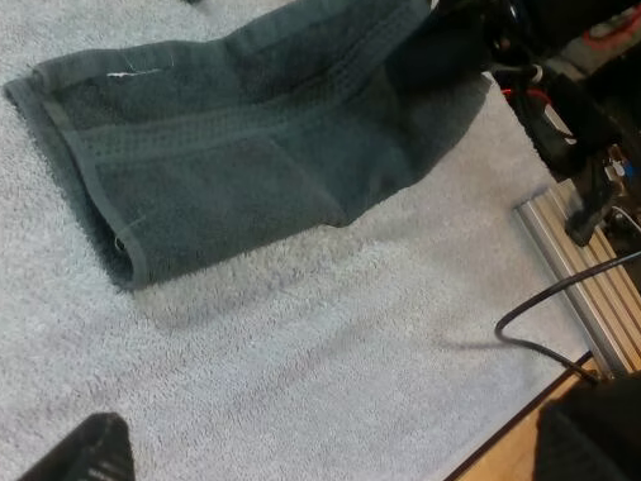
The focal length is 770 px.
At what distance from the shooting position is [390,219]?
1.732ft

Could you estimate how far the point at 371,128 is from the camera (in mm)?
511

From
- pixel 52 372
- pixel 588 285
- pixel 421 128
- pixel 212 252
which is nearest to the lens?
pixel 52 372

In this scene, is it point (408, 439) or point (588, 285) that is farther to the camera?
point (588, 285)

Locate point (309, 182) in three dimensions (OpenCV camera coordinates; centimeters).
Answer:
(-0.7, -3.5, 47.4)

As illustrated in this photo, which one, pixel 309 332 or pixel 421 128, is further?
pixel 421 128

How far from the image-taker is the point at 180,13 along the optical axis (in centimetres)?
49.2

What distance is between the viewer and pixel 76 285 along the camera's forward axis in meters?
0.372

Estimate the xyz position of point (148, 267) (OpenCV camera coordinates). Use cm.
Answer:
(-8.8, 1.4, 39.2)

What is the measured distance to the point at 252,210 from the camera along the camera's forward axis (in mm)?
439

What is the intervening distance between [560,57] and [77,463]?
1.298m

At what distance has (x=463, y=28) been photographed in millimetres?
409

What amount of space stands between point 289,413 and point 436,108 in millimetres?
218

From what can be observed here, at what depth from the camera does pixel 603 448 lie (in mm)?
88

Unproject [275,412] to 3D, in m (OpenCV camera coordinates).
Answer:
(-0.024, 0.092, 0.409)

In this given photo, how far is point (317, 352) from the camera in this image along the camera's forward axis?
442 millimetres

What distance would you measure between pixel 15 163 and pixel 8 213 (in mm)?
28

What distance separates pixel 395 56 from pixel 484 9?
0.285 ft

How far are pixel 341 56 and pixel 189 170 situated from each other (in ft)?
0.451

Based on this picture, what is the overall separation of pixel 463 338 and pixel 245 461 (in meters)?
0.196

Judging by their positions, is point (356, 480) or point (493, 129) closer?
point (356, 480)

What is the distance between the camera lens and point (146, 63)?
1.435 ft

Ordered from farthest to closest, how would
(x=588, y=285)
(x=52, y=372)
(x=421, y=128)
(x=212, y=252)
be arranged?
1. (x=588, y=285)
2. (x=421, y=128)
3. (x=212, y=252)
4. (x=52, y=372)
